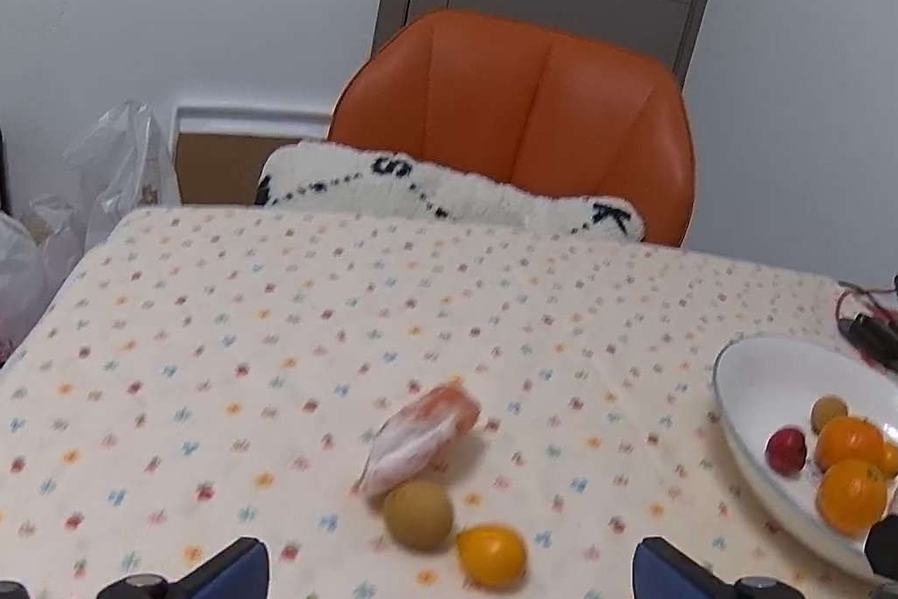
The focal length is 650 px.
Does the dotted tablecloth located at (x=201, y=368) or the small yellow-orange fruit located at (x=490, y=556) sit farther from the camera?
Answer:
the dotted tablecloth
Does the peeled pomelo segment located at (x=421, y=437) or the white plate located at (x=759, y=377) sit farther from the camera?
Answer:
the white plate
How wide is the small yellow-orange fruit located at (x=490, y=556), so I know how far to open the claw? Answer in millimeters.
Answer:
approximately 26 millimeters
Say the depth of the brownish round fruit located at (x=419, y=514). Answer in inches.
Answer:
approximately 9.6 inches
